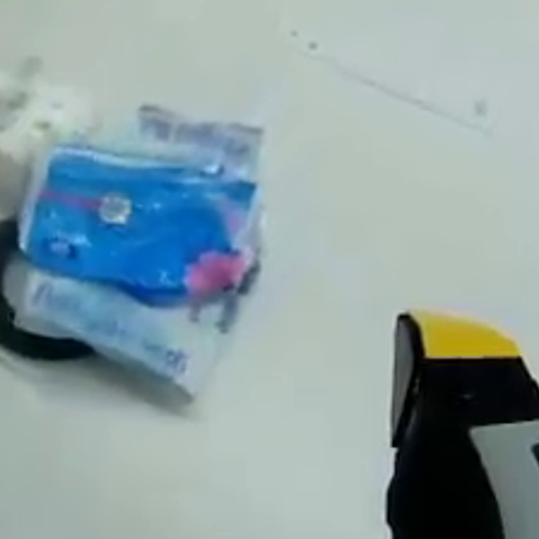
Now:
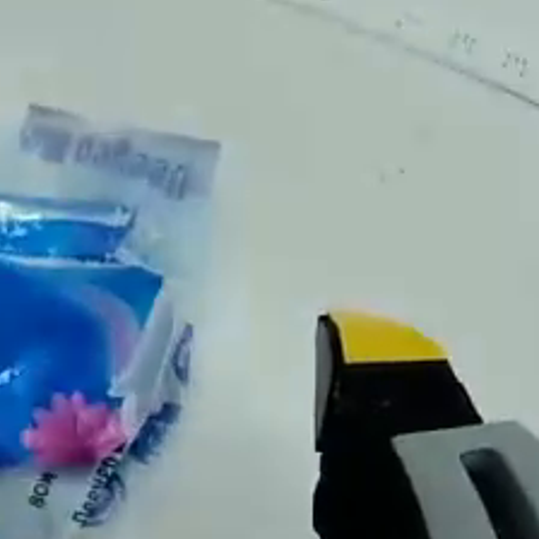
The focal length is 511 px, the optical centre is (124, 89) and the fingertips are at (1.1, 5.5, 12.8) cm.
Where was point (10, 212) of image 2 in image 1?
[150, 161]
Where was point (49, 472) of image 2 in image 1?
[197, 302]
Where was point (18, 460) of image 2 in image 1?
[178, 292]
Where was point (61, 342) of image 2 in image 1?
[200, 223]
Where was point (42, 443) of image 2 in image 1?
[196, 283]
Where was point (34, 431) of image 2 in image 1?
[189, 277]
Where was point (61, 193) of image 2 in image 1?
[168, 157]
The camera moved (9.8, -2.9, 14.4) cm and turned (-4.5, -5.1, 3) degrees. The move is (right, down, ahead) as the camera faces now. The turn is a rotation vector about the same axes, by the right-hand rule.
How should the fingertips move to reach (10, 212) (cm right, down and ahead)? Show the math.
Match in image 1: (150, 161)
Lens distortion: small
Without the rotation = (150, 161) rotated by (4.5, 5.1, -3) degrees = (198, 118)
Parallax in x = 198 - 10 = 188 px
Pixels from centre = 198 - 124 = 74 px
Depth = (focal length · move right - pixels from centre · move ahead) / parallax = (511 · 9.8 - 74 · 14.4) / 188 = (5007.8 - 1065.6) / 188 = 3942.2 / 188 = 21.0 cm
Right of the camera ≈ -4.9 cm
Down from the camera ≈ 5.3 cm
From the fingertips = (right, down, depth) - fingertips = (-4.9, 5.3, 21.0) - (1.1, 5.5, 12.8) = (-6.0, -0.2, 8.2) cm
Between the fingers? no
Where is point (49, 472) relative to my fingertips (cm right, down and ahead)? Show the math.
Match in image 1: (197, 302)
Lens distortion: too large to triangulate
Estimated depth ≈ 13.3 cm
Right of the camera ≈ -2.5 cm
Down from the camera ≈ 12.8 cm
From the fingertips = (right, down, depth) - fingertips = (-2.5, 12.8, 13.3) - (1.1, 5.5, 12.8) = (-3.6, 7.3, 0.5) cm
Between the fingers? no
